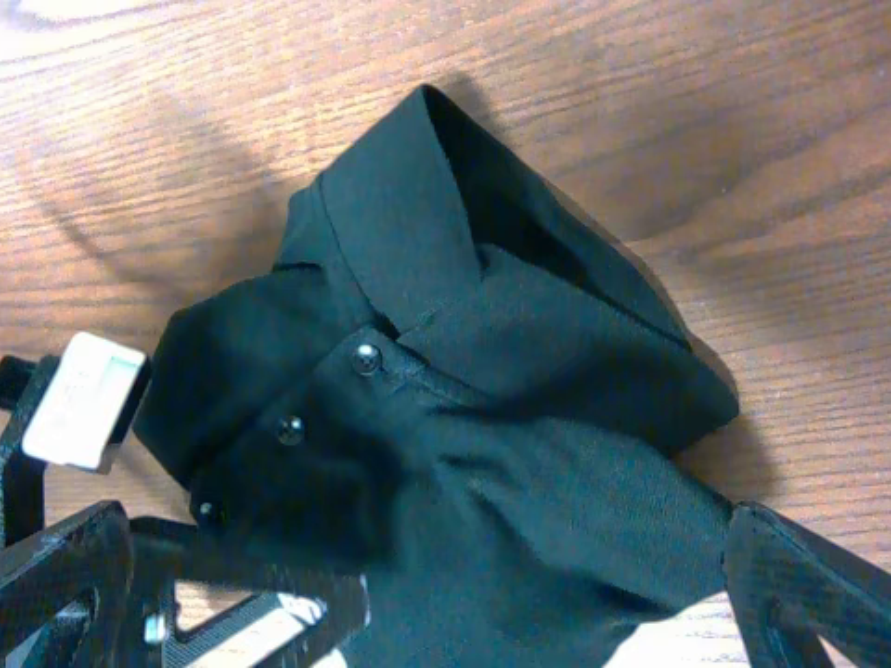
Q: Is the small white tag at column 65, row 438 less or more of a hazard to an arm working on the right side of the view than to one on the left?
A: less
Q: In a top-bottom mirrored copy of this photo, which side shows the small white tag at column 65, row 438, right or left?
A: left
